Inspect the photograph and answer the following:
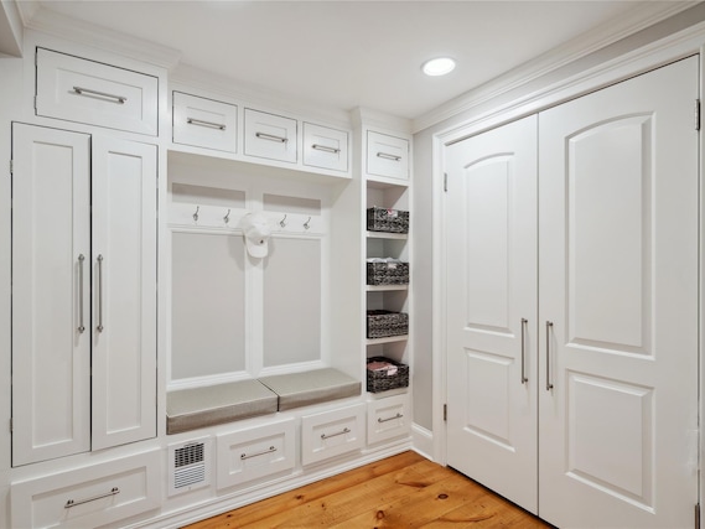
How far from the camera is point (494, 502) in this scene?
7.43 feet

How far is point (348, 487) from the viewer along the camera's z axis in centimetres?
244

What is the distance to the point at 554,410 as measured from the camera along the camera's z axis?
204 centimetres

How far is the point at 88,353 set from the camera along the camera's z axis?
1829mm

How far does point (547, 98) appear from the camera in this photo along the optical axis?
2.06m

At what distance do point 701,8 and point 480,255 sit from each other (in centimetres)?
140

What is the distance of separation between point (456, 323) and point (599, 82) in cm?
150

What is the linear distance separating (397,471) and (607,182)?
2092 millimetres

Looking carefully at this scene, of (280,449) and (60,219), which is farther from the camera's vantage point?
(280,449)

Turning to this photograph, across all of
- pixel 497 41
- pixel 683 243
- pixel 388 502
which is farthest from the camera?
pixel 388 502

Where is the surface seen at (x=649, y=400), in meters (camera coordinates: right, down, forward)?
(1.25, 0.58, 1.69)

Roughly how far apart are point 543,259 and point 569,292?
0.70 feet

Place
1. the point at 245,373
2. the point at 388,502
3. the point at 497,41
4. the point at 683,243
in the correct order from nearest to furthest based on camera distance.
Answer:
the point at 683,243, the point at 497,41, the point at 388,502, the point at 245,373

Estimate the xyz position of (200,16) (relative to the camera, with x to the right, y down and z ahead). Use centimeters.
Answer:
(-66, -107, 173)

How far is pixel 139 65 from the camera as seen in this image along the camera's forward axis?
1950 mm

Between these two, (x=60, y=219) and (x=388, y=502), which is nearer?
(x=60, y=219)

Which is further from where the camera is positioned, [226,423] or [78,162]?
[226,423]

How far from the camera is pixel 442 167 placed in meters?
2.70

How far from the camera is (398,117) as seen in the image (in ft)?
9.37

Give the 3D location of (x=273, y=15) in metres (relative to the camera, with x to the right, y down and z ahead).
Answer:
(-0.34, -1.07, 1.72)

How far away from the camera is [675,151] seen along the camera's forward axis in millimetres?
1603

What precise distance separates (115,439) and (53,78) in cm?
167

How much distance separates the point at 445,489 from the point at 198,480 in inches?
55.6
